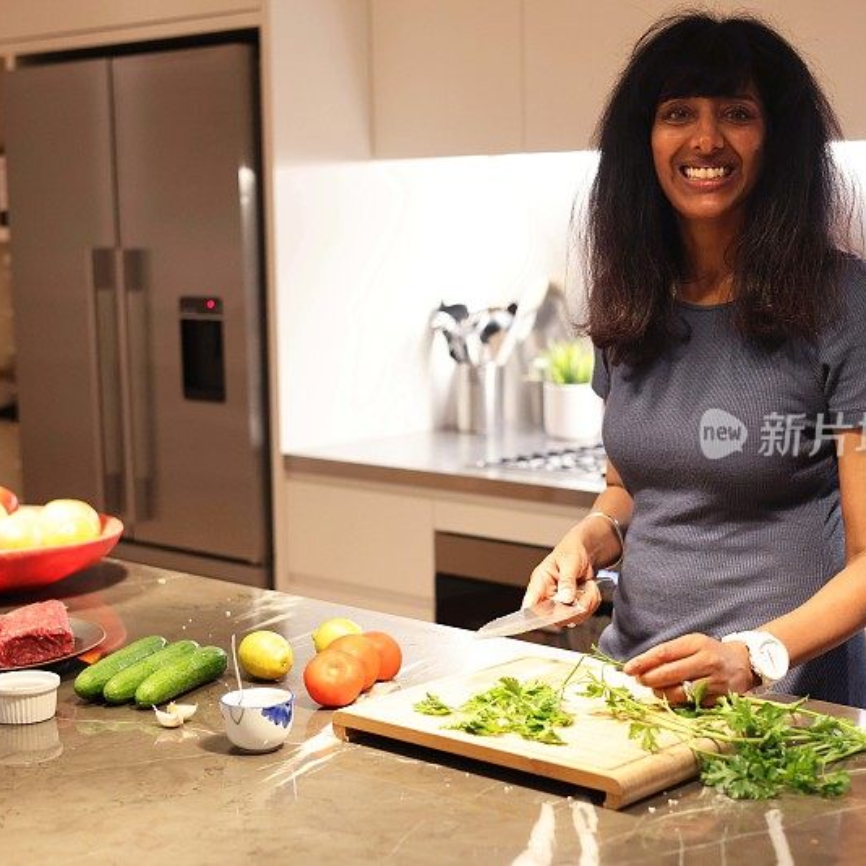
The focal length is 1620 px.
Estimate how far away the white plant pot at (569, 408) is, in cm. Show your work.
Endpoints: (572, 384), (572, 442)
Physical size: about 14.7 cm
Size in pixels = 442 - 384 = 58 px
Depth = focal length * physical size / size in pixels = 1620 * 14.7 / 58 = 410.6 cm
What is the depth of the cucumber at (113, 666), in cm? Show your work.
Endpoints: (77, 695), (155, 635)
Physical size: about 11.7 cm
Size in pixels = sqrt((155 - 77)^2 + (695 - 635)^2) = 98 px
Depth = focal length * physical size / size in pixels = 1620 * 11.7 / 98 = 193.4 cm
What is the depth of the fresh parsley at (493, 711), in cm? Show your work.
Endpoints: (415, 704), (573, 723)
Physical size: about 16.6 cm
Size in pixels = sqrt((573 - 415)^2 + (723 - 704)^2) = 159 px
Depth = focal length * physical size / size in pixels = 1620 * 16.6 / 159 = 169.1 cm
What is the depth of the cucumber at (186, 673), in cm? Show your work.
Endpoints: (133, 698), (227, 654)
Physical size: about 12.2 cm
Size in pixels = sqrt((227 - 133)^2 + (698 - 654)^2) = 104 px
Depth = focal length * physical size / size in pixels = 1620 * 12.2 / 104 = 190.0 cm
